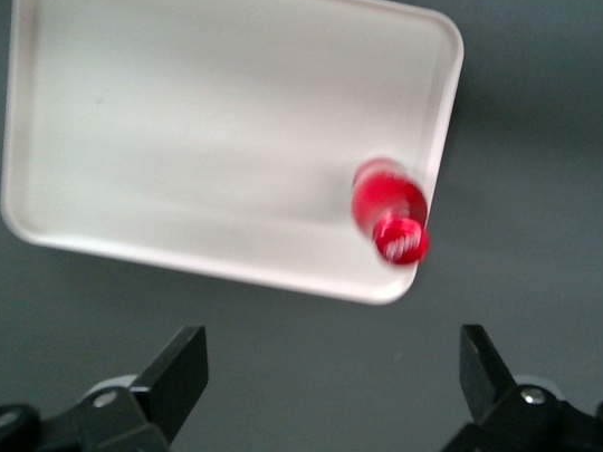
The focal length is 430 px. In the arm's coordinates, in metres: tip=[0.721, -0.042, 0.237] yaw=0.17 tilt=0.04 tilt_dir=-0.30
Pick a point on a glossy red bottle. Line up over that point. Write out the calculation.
Glossy red bottle: at (389, 205)
Going straight down, the gripper lands at: (336, 205)
Gap right in the image ≈ 0.037 m
Gap up in the image ≈ 0.019 m
Image right, in the arm's axes = (cos(yaw), sin(yaw)) = (cos(0.17), sin(0.17)) = (0.986, 0.169)
Image up, in the arm's axes = (-sin(yaw), cos(yaw)) = (-0.169, 0.986)
Move = gap right * image right + gap up * image up = 0.037 * (0.986, 0.169) + 0.019 * (-0.169, 0.986) = (0.033, 0.025) m
New position = tip + move = (0.721, -0.042) + (0.033, 0.025) = (0.754, -0.017) m
Length of the move = sqrt(0.033^2 + 0.025^2) = 0.041 m
Already lined up (within 0.02 m)? 0.041 >= 0.02, so no
